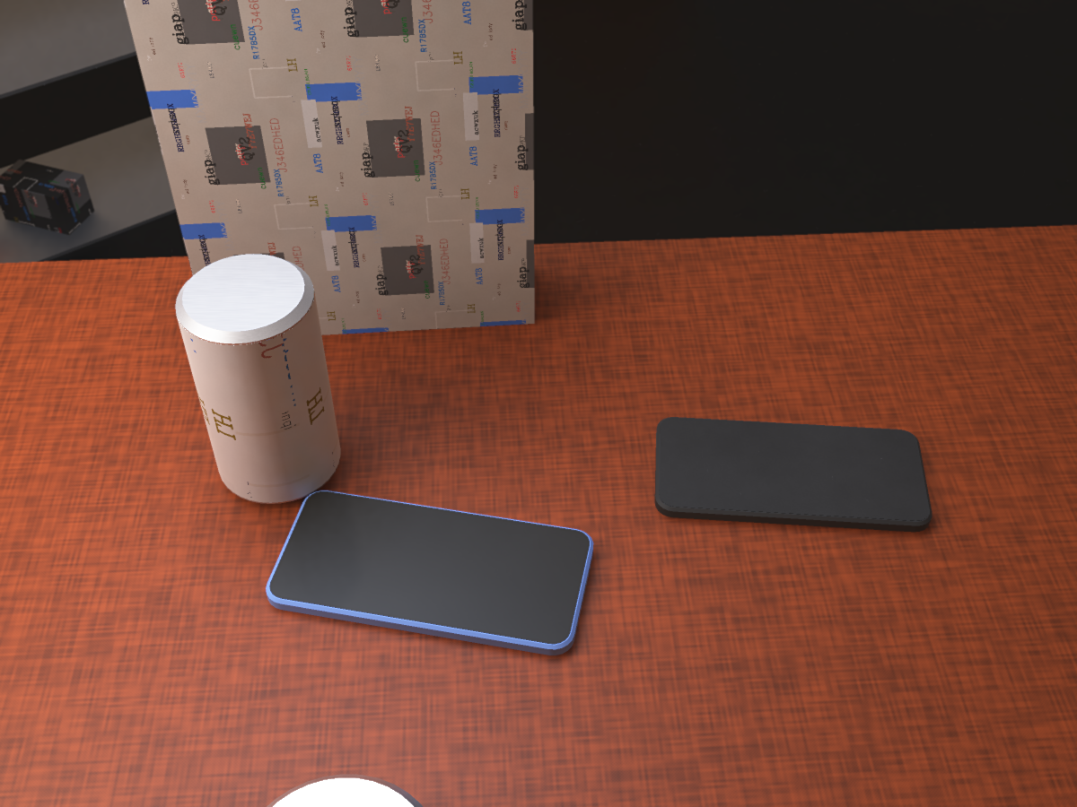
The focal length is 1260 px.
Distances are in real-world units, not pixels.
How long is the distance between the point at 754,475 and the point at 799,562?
5.6 centimetres

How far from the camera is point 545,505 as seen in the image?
2.192 feet

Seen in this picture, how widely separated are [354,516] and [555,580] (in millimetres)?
112

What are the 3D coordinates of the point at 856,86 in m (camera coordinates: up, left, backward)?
(0.580, -0.582, -2.302)

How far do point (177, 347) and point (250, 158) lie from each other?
14.4cm

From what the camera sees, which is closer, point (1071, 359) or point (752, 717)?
point (752, 717)

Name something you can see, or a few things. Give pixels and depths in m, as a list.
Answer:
- can (261, 376): 0.600 m

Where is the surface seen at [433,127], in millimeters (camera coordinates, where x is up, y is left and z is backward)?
(146, 55, -668)

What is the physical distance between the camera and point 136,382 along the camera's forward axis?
736 mm

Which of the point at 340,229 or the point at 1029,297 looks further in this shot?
the point at 1029,297

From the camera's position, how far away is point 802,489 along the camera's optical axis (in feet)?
2.18

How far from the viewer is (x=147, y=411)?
719mm

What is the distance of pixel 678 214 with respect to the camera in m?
2.02

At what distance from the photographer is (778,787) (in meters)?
0.55

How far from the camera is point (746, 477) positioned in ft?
2.20

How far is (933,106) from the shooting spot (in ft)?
7.39

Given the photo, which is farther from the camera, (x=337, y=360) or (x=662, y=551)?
(x=337, y=360)

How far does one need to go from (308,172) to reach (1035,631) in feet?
1.45
